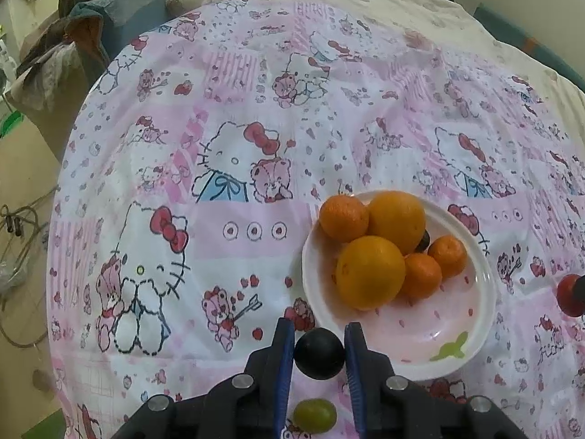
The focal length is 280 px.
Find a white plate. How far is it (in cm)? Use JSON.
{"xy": [474, 295], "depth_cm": 25.6}
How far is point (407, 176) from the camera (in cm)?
32.4
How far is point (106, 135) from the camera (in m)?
0.257
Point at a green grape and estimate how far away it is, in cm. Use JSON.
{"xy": [315, 415], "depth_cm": 18.2}
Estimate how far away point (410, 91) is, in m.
0.406
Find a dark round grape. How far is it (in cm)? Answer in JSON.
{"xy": [318, 353], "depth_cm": 11.2}
